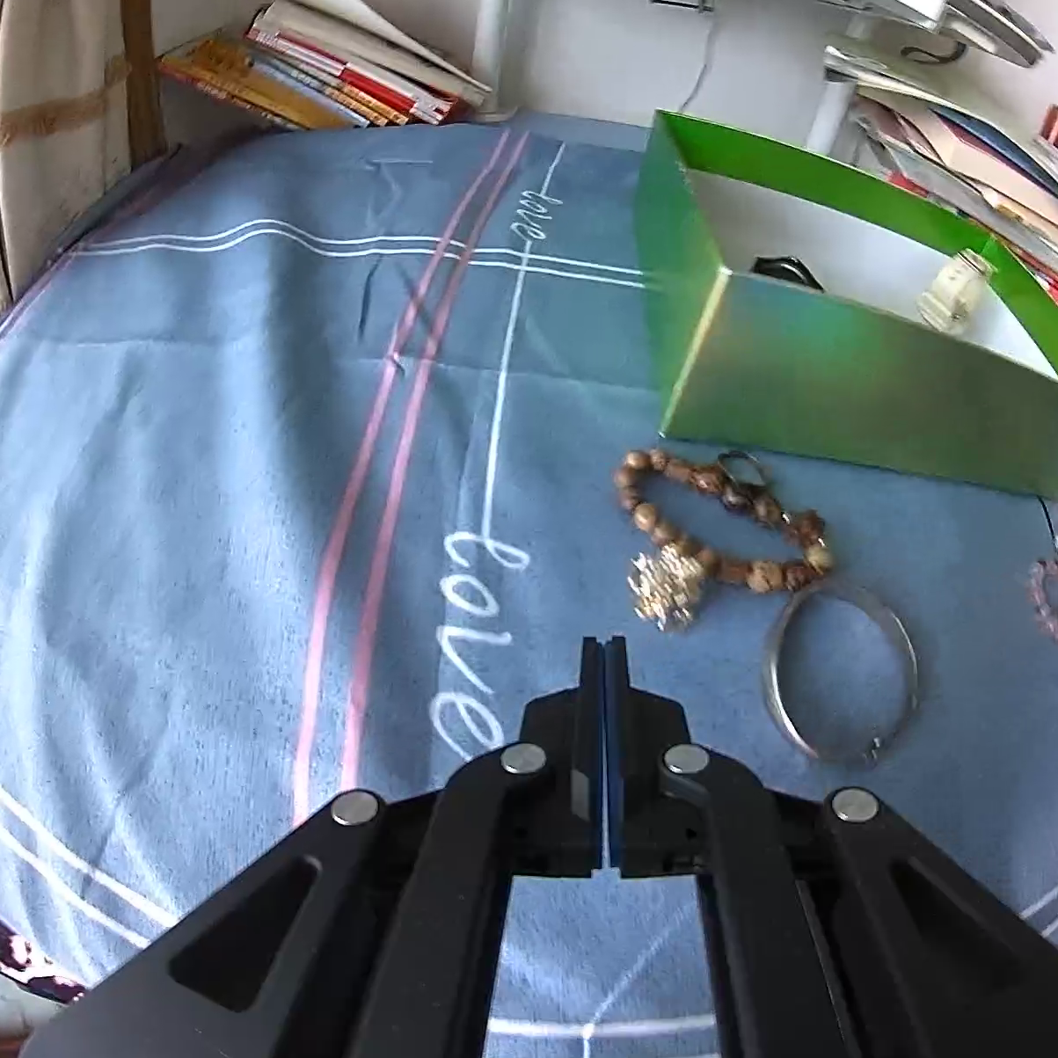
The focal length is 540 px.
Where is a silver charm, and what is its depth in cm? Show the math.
Position in the image: (664, 580)
Opposite edges: (656, 622), (674, 546)
Span in pixels = sqrt((674 - 656)^2 + (622 - 546)^2) = 78 px
Real span ≈ 2.4 cm
Depth = focal length * real span / span in pixels = 540 * 2.4 / 78 = 16.6 cm
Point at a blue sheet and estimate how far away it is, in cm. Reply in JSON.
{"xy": [258, 521], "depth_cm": 14.9}
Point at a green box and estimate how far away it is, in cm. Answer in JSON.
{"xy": [762, 362], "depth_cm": 16.4}
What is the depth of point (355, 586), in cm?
14.4
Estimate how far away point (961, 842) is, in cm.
12.5
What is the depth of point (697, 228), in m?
0.162
